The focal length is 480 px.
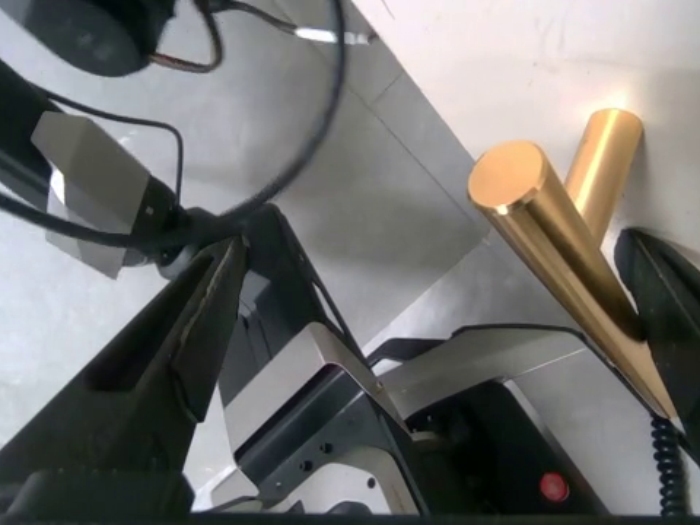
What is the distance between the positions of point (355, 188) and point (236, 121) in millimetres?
203

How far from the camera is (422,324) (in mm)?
951

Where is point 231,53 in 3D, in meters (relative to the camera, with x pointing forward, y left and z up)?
(0.565, 0.135, 0.241)

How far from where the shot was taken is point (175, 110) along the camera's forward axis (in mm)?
606

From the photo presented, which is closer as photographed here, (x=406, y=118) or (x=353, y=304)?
(x=406, y=118)

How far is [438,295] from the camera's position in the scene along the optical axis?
94.2 centimetres

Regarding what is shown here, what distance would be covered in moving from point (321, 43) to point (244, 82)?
10.5 centimetres

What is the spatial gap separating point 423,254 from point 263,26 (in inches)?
18.90

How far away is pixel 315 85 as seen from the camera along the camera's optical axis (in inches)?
24.19

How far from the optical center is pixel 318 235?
2.590ft

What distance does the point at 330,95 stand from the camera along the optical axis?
24.93 inches

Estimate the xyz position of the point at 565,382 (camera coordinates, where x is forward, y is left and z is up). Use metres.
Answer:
(0.664, -0.309, -0.174)

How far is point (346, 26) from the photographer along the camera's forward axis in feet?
1.894

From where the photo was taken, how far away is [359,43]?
59.5cm

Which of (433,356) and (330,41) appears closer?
(330,41)

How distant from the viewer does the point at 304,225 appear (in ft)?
2.534

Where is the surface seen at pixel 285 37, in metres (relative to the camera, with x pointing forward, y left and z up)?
(0.564, 0.074, 0.262)

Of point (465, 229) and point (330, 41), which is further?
point (465, 229)

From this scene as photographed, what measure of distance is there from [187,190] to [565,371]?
0.593m

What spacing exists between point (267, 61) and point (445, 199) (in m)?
0.370

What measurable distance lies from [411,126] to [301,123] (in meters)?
0.161
